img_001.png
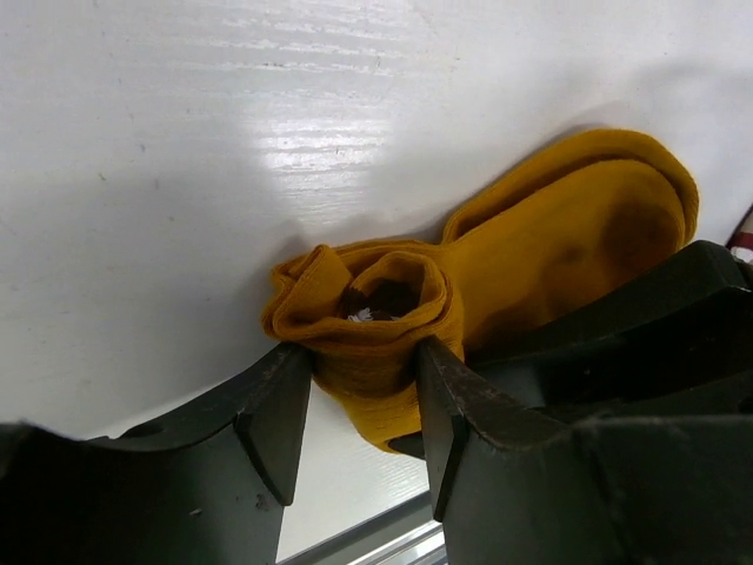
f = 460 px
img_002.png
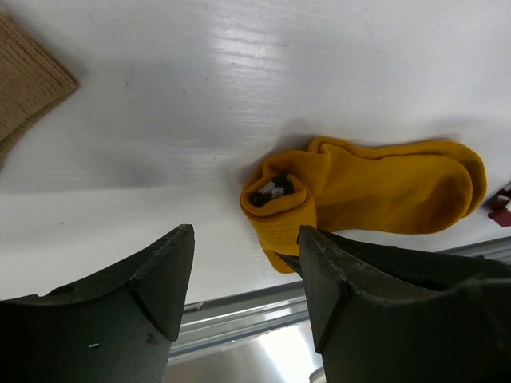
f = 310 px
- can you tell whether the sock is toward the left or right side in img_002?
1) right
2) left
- 1)
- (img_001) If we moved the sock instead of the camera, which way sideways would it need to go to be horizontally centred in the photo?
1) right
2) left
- 2)
